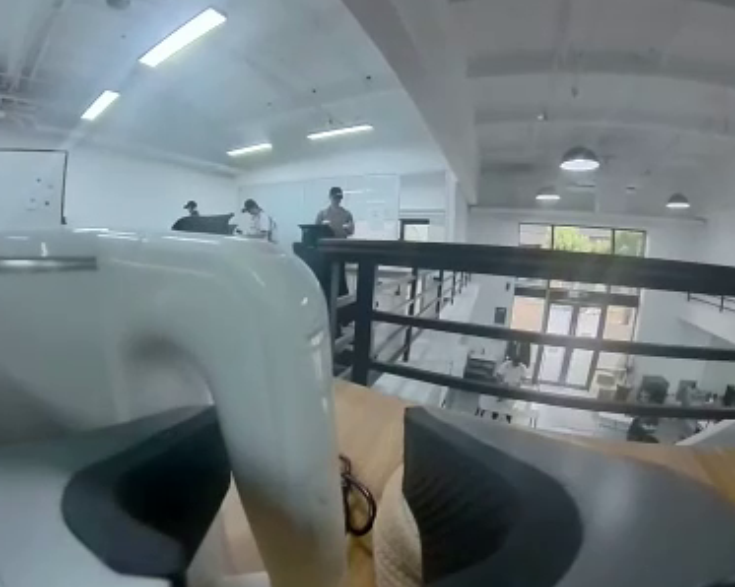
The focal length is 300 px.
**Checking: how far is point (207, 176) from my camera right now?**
19.9ft

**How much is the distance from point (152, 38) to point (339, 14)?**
8.1ft

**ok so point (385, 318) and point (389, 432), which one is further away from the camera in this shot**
point (385, 318)

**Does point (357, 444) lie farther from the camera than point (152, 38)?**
no

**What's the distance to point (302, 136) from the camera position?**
18.9ft

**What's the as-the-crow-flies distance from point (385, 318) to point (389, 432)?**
1.9ft

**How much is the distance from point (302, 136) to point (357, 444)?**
21.7ft

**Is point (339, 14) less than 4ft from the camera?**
no

